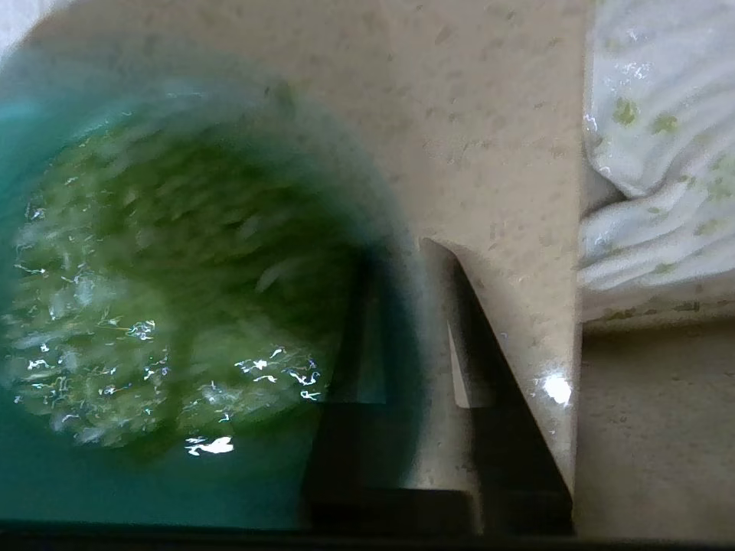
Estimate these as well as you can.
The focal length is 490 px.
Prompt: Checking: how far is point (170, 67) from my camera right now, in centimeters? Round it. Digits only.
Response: 11

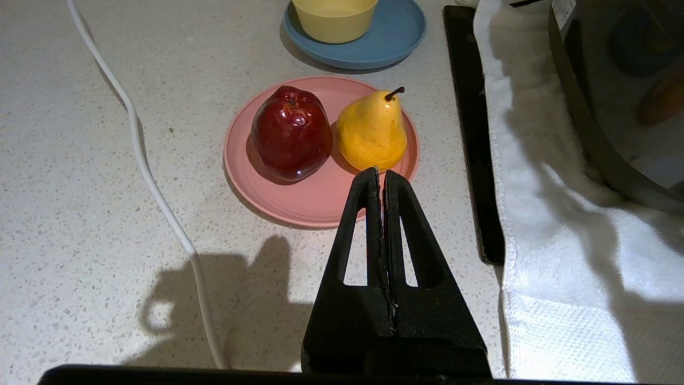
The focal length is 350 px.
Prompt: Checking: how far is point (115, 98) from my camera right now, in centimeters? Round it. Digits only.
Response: 40

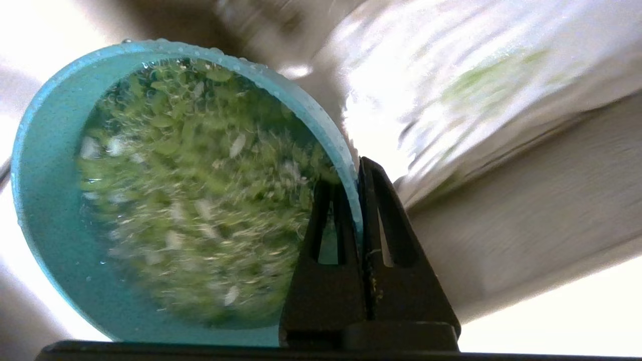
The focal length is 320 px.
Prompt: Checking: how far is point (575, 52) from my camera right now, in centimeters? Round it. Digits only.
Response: 34

